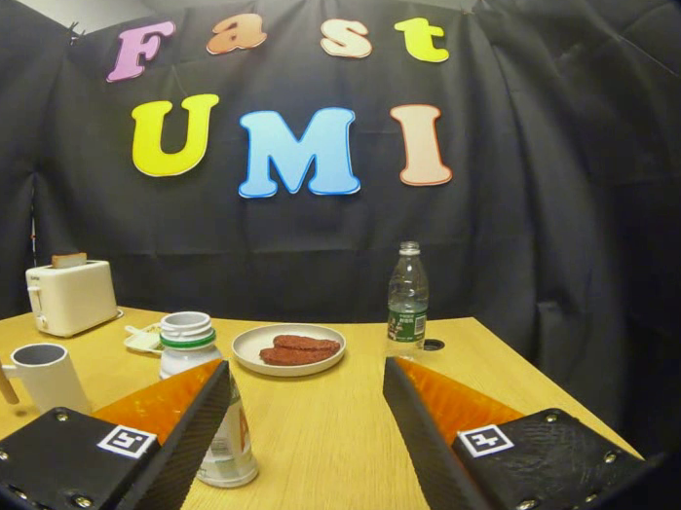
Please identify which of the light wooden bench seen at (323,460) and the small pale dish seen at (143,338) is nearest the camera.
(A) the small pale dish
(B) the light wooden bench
(B) the light wooden bench
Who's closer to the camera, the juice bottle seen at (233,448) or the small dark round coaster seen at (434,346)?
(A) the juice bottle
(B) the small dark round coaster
(A) the juice bottle
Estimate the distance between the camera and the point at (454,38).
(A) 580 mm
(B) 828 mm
(B) 828 mm
